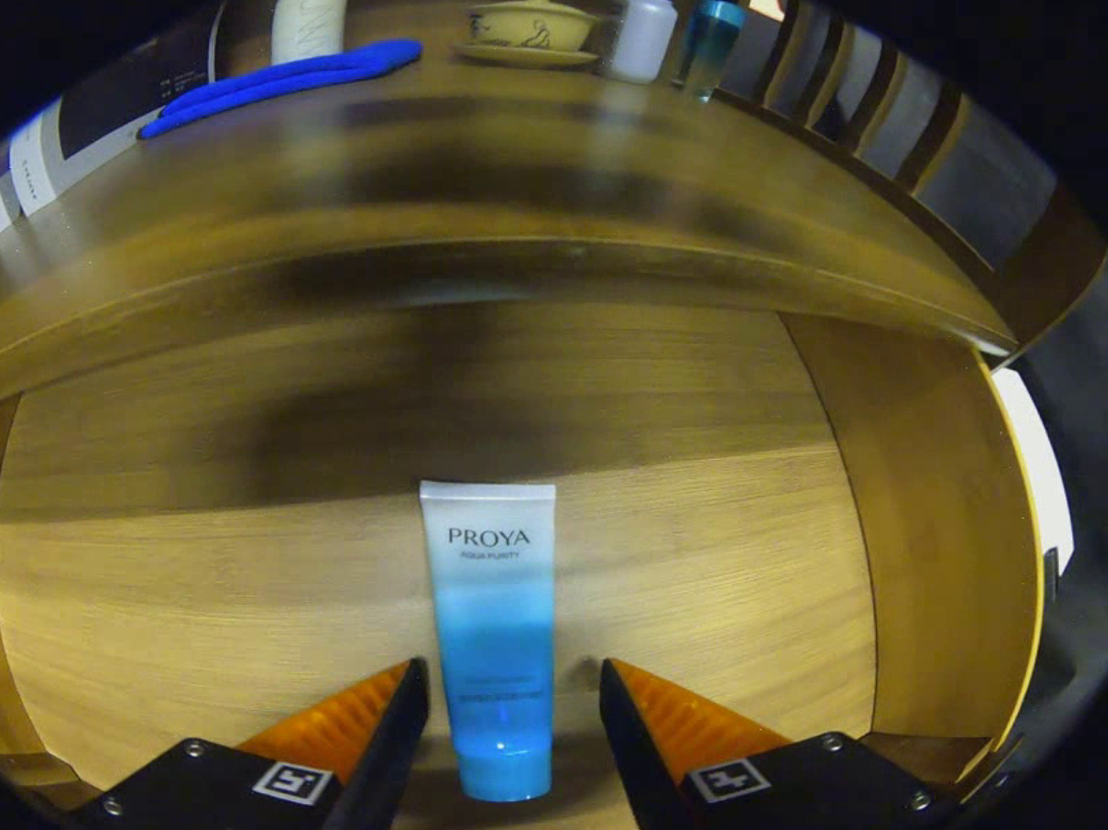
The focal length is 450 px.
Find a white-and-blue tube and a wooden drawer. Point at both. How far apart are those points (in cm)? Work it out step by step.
White-and-blue tube: pixel (488, 628), depth ≈ 13.4 cm
Wooden drawer: pixel (196, 575), depth ≈ 13.5 cm
Offset across the image ≈ 11.2 cm
Depth offset = 13.5 − 13.4 = 0.1 cm
Straight-line distance = √(offset across the image² + depth offset²) = √(11.2² + 0.1²) = 11.2 cm
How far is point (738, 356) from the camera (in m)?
0.191
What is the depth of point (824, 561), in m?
0.166
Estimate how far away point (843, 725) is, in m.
0.141
